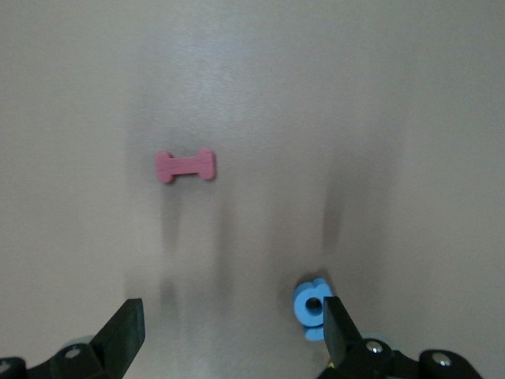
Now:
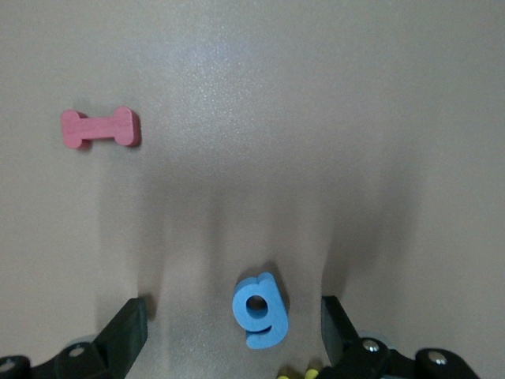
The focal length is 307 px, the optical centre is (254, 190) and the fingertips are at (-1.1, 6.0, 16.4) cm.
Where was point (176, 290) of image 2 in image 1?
[245, 294]
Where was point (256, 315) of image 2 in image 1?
[313, 313]
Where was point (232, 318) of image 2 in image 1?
[293, 316]
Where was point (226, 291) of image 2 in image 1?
[287, 294]
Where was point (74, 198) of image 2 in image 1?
[163, 221]
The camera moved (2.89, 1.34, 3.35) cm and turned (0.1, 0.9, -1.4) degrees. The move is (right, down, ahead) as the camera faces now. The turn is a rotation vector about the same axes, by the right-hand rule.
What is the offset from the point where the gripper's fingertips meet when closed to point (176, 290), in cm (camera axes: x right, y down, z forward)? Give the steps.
Same point in image 1: (245, 294)
Lens distortion: small
With the camera's turn undone = (245, 294) rotated by (-0.1, -0.9, 1.4) degrees = (238, 294)
Disparity in x = 238 - 176 = 62 px
Pixels from centre = 238 - 254 = -16 px
Depth = (focal length * move right - pixels from centre * move ahead) / disparity = (307 * 2.89 - (-16) * 3.35) / 62 = (887.23 - (-53.6)) / 62 = 940.83 / 62 = 15.2 cm
Right of the camera = (x - centre x) * depth / focal length = (176 - 254) * 15.2 / 307 = -3.9 cm
Down from the camera = (y - centre y) * depth / focal length = (290 - 190) * 15.2 / 307 = 5.0 cm
From the fingertips = (right, down, depth) - fingertips = (-3.9, 5.0, 15.2) - (-1.1, 6.0, 16.4) = (-2.8, -1.0, -1.2) cm
Would the fingertips close on that exact spot? maybe
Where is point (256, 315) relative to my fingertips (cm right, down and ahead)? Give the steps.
Same point in image 1: (313, 313)
Lens distortion: small
With the camera's turn undone = (313, 313) rotated by (-0.1, -0.9, 1.4) degrees = (305, 315)
Disparity in x = 305 - 256 = 49 px
Pixels from centre = 305 - 254 = 51 px
Depth = (focal length * move right - pixels from centre * move ahead) / disparity = (307 * 2.89 - 51 * 3.35) / 49 = (887.23 - 170.85) / 49 = 716.38 / 49 = 14.6 cm
Right of the camera = (x - centre x) * depth / focal length = (256 - 254) * 14.6 / 307 = 0.1 cm
Down from the camera = (y - centre y) * depth / focal length = (315 - 190) * 14.6 / 307 = 5.9 cm
From the fingertips = (right, down, depth) - fingertips = (0.1, 5.9, 14.6) - (-1.1, 6.0, 16.4) = (1.2, -0.1, -1.8) cm
Would the fingertips close on that exact spot? yes
